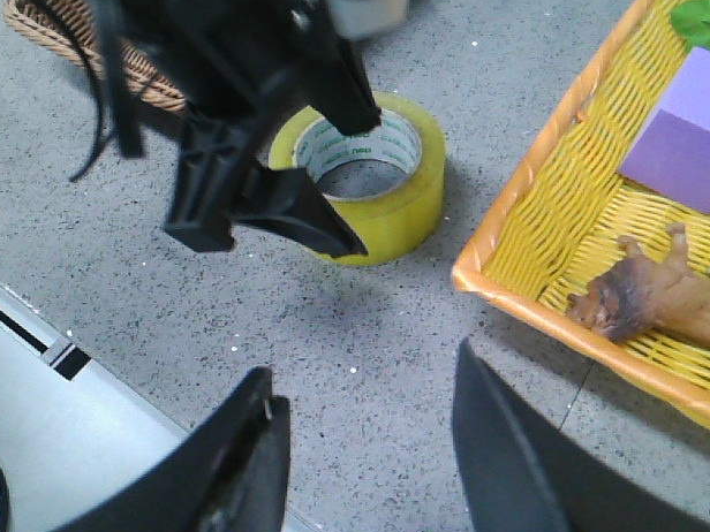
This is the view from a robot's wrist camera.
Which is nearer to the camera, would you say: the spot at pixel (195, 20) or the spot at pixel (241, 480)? The spot at pixel (241, 480).
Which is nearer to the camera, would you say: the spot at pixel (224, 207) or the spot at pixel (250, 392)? The spot at pixel (250, 392).
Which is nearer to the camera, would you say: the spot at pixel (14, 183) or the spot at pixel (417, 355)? The spot at pixel (417, 355).
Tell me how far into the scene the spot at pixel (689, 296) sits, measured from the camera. 11.4 in.
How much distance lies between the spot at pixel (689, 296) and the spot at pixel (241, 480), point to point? 10.9 in.
